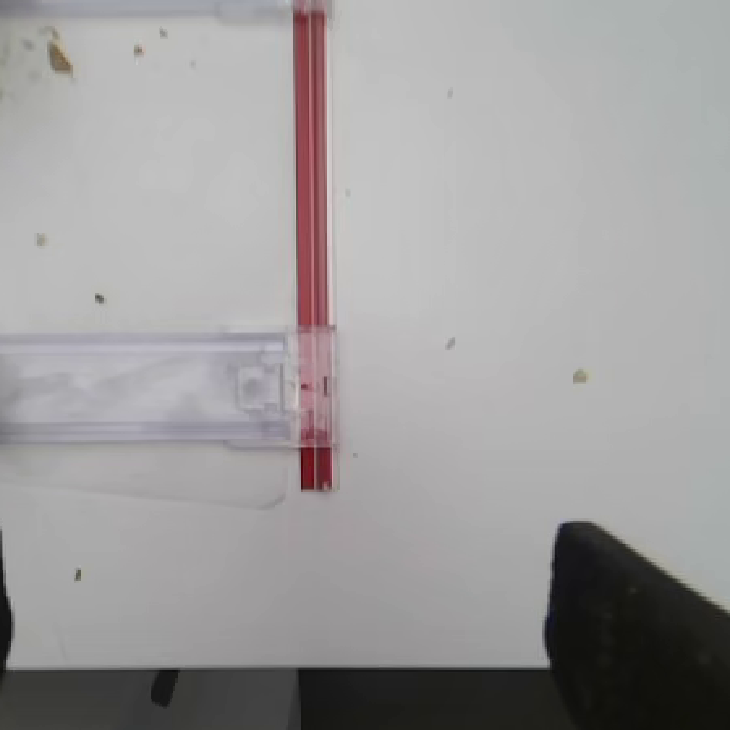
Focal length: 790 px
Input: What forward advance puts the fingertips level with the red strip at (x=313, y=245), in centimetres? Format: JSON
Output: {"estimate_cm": 15.3}
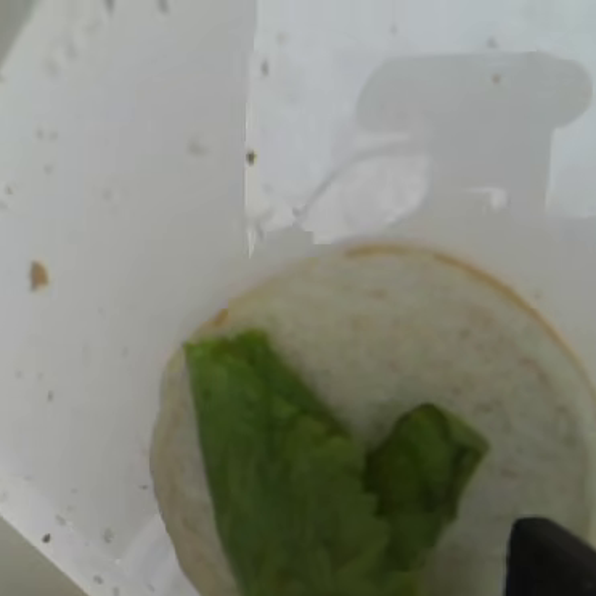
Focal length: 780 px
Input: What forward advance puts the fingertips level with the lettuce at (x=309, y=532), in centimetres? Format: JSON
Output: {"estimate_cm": 1.9}
